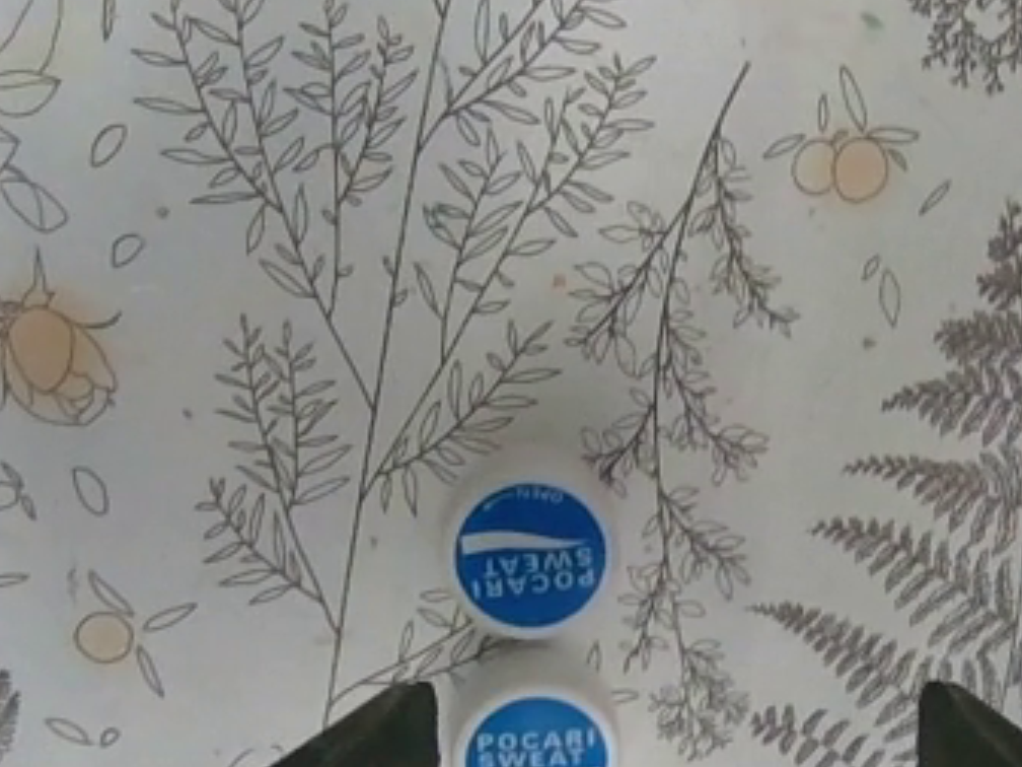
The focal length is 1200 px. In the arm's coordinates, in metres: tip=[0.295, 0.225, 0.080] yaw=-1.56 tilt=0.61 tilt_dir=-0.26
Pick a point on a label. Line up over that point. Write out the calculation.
Label: at (539, 753)
Where the gripper would land: (621, 583)
Gap right in the picture: about -0.014 m
Gap up in the picture: about -0.030 m
Picture right, in the arm's axes = (cos(yaw), sin(yaw)) = (cos(-1.56), sin(-1.56)) = (0.011, -1.000)
Picture up, in the arm's axes = (-sin(yaw), cos(yaw)) = (1.000, 0.011)
Move = gap right * picture right + gap up * picture up = -0.014 * (0.011, -1.000) + (-0.030) * (1.000, 0.011) = (-0.030, 0.014) m
New position = tip + move = (0.295, 0.225) + (-0.030, 0.014) = (0.265, 0.239) m
Length of the move = sqrt((-0.030)^2 + 0.014^2) = 0.033 m
Lined up already (within 0.02 m)? 0.033 >= 0.02, so no
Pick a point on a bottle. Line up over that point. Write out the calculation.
Bottle: at (533, 549)
Where the gripper would land: (621, 583)
Gap right in the picture: about -0.014 m
Gap up in the picture: about 0.006 m
Picture right, in the arm's axes = (cos(yaw), sin(yaw)) = (cos(-1.56), sin(-1.56)) = (0.011, -1.000)
Picture up, in the arm's axes = (-sin(yaw), cos(yaw)) = (1.000, 0.011)
Move = gap right * picture right + gap up * picture up = -0.014 * (0.011, -1.000) + 0.006 * (1.000, 0.011) = (0.006, 0.014) m
New position = tip + move = (0.295, 0.225) + (0.006, 0.014) = (0.301, 0.239) m
Length of the move = sqrt(0.006^2 + 0.014^2) = 0.015 m
Lined up already (within 0.02 m)? 0.015 < 0.02, so yes
